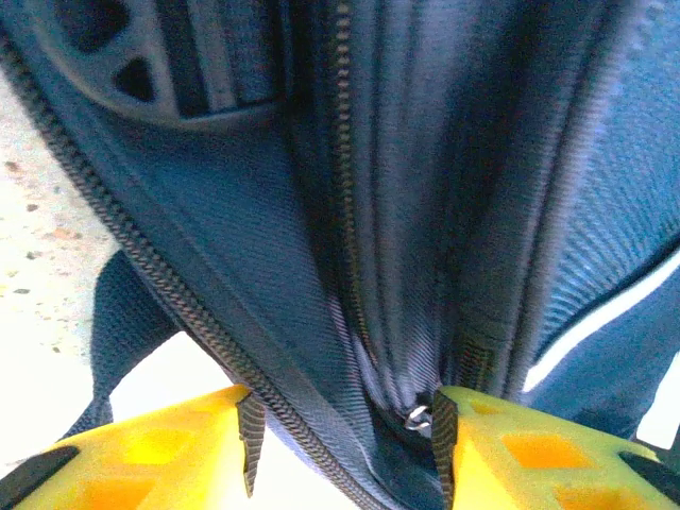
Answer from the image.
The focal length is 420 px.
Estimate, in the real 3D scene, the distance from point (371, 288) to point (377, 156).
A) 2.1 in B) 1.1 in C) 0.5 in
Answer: B
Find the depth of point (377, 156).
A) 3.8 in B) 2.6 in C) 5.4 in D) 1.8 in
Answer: B
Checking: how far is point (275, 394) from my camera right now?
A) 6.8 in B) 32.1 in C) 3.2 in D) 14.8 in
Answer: C
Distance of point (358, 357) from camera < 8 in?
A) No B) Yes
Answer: B
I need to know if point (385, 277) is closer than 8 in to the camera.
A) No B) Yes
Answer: B
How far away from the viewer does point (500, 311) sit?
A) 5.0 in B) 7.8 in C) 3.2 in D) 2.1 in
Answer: C
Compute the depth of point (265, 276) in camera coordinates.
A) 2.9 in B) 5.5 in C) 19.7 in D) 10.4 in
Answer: A
